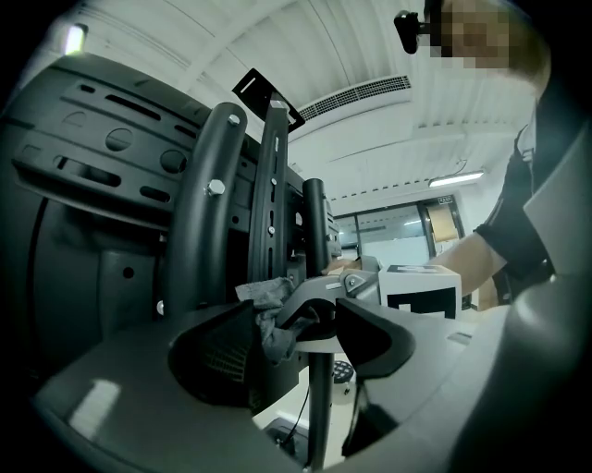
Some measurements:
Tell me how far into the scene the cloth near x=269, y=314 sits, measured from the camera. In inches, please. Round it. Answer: 6 inches
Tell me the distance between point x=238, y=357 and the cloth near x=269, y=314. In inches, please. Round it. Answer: 4 inches
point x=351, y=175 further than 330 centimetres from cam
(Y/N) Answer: N
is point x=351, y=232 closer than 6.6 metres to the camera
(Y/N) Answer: Y
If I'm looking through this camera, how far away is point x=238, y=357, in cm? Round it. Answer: 6 centimetres
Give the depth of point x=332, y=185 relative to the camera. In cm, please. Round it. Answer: 277 centimetres
